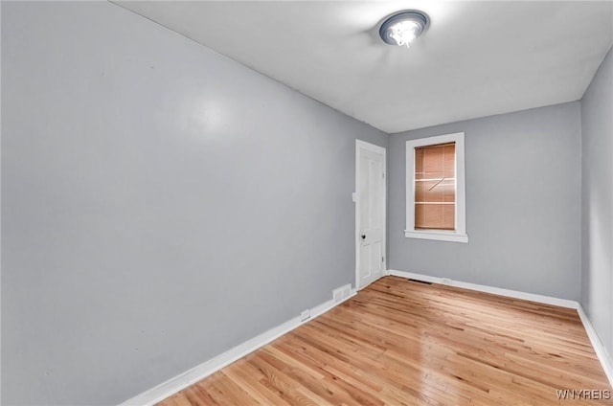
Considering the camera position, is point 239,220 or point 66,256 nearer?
point 66,256

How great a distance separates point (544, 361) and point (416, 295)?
155 centimetres

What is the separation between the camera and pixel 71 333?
4.70 ft

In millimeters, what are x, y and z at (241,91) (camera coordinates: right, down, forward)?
(-562, -970, 2273)

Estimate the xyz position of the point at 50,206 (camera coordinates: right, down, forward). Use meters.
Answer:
(-1.35, 0.02, 1.38)

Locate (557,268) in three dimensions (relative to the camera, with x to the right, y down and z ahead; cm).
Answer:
(311, 81, 324)

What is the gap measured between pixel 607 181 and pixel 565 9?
1422mm

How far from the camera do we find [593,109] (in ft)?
8.36

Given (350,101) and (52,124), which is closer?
(52,124)

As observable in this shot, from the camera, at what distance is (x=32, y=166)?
132 centimetres

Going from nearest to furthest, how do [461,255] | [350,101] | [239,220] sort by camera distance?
[239,220]
[350,101]
[461,255]

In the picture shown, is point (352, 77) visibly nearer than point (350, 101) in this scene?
Yes

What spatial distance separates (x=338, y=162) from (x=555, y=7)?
221 centimetres

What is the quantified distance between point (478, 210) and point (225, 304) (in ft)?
11.8

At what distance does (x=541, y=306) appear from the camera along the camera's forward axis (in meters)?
3.22

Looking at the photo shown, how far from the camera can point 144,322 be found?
1.70 metres

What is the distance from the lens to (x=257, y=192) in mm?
2400

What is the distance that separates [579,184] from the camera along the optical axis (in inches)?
122

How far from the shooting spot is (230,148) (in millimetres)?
2188

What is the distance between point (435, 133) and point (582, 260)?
7.83 feet

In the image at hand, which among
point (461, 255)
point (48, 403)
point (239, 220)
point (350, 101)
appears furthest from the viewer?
point (461, 255)

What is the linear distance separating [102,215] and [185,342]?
41.4 inches

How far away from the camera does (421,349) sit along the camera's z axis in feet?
7.64
